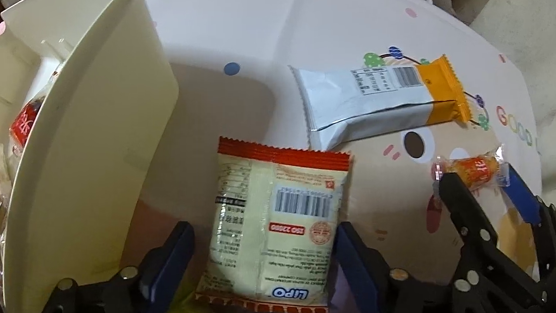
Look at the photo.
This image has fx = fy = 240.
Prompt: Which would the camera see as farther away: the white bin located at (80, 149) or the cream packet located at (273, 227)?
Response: cream packet

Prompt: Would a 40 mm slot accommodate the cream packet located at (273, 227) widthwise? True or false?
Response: False

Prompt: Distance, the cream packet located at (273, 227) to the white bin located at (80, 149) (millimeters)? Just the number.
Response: 88

